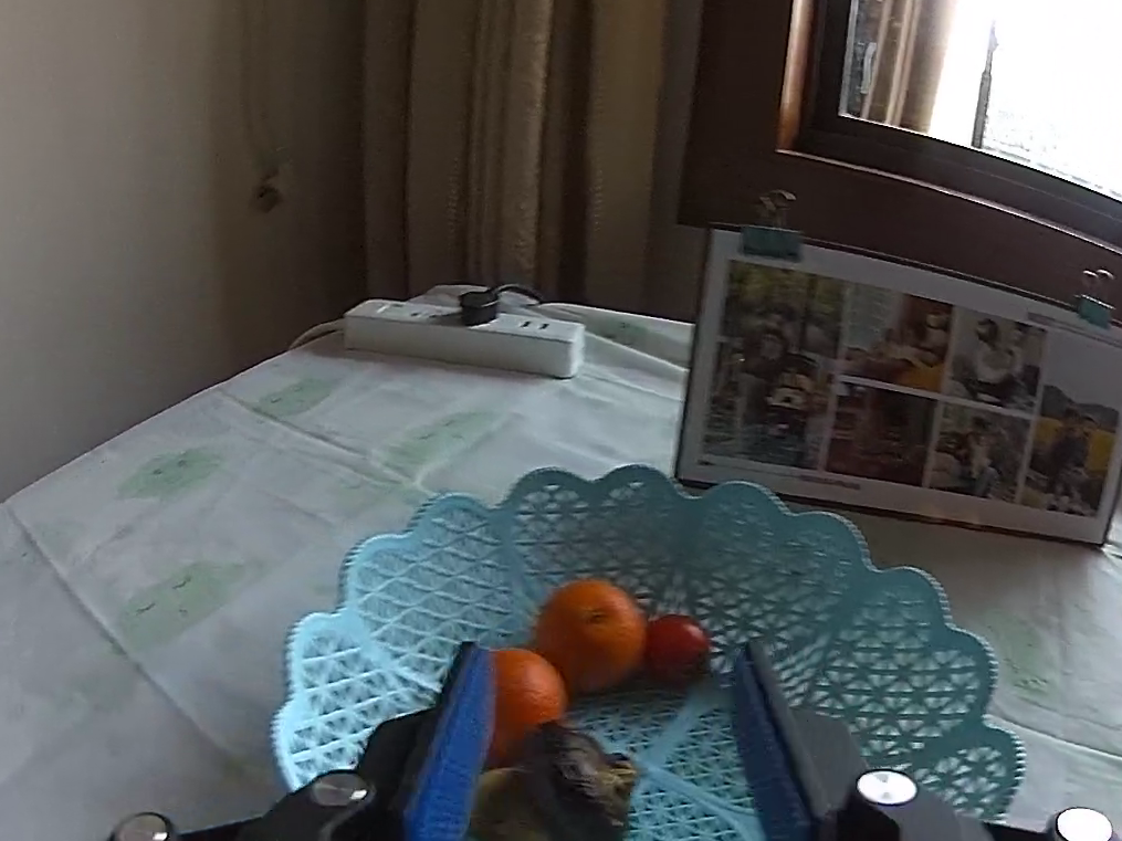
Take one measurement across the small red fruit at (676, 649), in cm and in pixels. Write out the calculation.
Physical size ≈ 2.5 cm
Endpoints: (676, 615), (676, 683)
Size in the image = 683 − 615 = 68 px
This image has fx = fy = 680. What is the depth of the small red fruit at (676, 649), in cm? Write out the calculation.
Distance = focal length × physical size ÷ size in the image = 680 × 2.5 ÷ 68 = 25.0 cm
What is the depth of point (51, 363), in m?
0.510
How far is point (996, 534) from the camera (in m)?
0.362
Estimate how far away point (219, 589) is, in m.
0.264
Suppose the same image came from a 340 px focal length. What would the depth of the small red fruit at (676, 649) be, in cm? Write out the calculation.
Distance = focal length × physical size ÷ size in the image = 340 × 2.5 ÷ 68 = 12.5 cm
